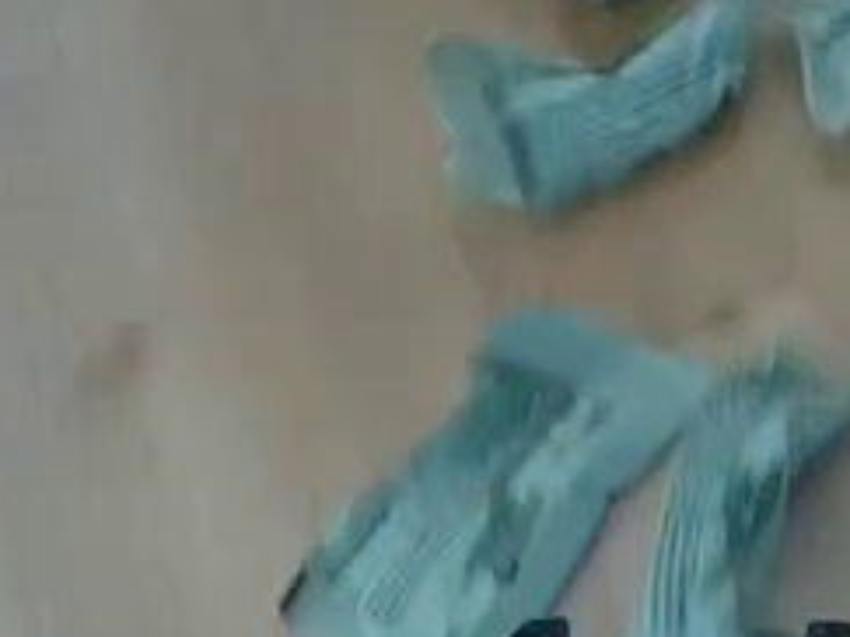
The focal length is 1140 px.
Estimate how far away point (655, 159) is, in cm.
16.8
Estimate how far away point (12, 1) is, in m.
0.198
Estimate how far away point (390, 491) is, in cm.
15.2
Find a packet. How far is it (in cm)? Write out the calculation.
Position in the image: (442, 565)
Edge pixels: (426, 442), (576, 568)
Size in the image = √((576 - 426)² + (568 - 442)²) = 196 px
Real size ≈ 2.7 cm
Distance from the camera = focal length · real size / size in the image = 1140 · 2.7 / 196 = 15.7 cm
